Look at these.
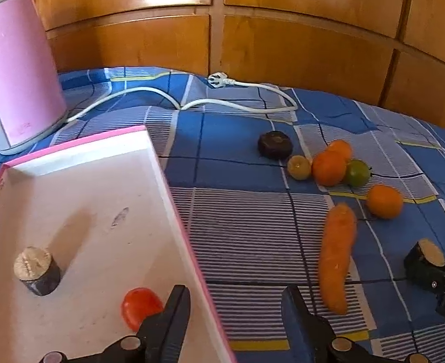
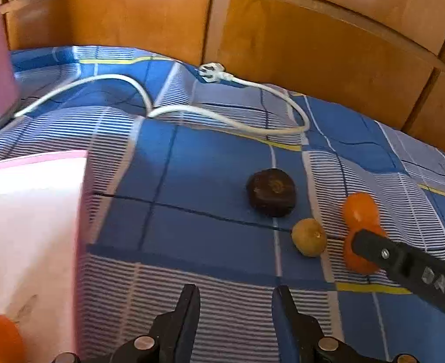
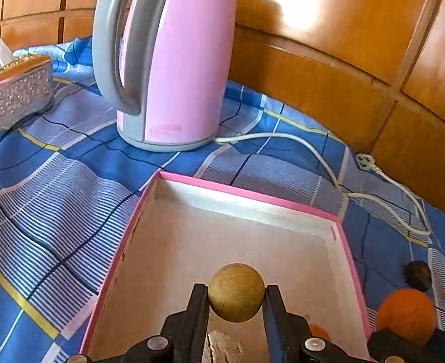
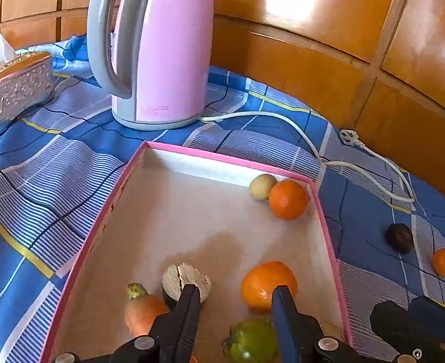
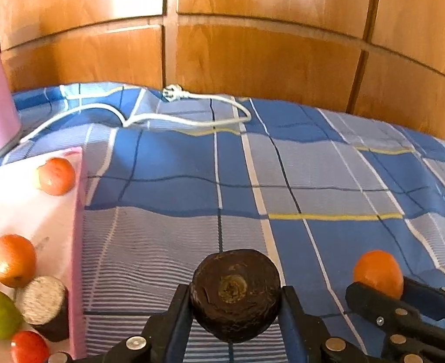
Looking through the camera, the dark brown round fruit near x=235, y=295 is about 0.103 m away.
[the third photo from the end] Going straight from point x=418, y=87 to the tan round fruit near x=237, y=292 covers 0.482 m.
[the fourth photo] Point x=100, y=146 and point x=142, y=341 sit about 0.287 m from each other.
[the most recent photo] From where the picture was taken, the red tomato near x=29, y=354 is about 0.096 m away.
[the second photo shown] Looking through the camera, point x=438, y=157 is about 0.379 m away.
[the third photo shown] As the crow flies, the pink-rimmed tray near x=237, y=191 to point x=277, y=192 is 0.081 m.
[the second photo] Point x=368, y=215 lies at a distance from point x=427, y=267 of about 0.125 m.
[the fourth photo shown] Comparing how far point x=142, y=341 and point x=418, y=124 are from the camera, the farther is point x=418, y=124.
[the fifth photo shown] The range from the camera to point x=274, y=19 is 0.429 m.
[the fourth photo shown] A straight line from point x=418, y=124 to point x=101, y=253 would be 0.563 m long.
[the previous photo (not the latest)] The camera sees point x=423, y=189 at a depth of 0.422 m.
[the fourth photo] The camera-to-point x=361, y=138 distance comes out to 0.486 m.
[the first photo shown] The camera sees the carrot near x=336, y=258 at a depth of 0.173 m.
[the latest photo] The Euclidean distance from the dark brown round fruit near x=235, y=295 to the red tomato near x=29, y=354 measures 0.124 m.
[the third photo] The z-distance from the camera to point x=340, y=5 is 0.350 m.
